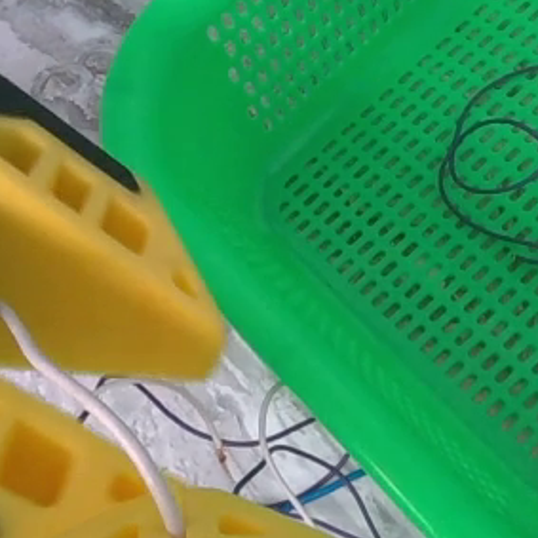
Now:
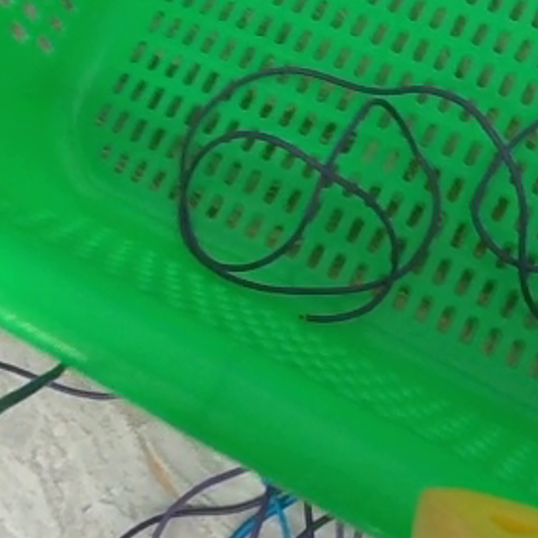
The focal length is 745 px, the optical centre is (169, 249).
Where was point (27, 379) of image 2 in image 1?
hidden
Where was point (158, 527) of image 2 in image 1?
hidden
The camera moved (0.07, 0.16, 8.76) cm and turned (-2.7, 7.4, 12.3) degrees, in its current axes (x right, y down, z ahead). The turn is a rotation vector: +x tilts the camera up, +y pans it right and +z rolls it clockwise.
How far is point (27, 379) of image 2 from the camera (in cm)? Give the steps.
Same point in image 1: hidden, so can't triangulate
Estimated depth ~ 23.7 cm
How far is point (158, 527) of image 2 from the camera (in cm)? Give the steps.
Same point in image 1: hidden, so can't triangulate
Estimated depth ~ 21.4 cm
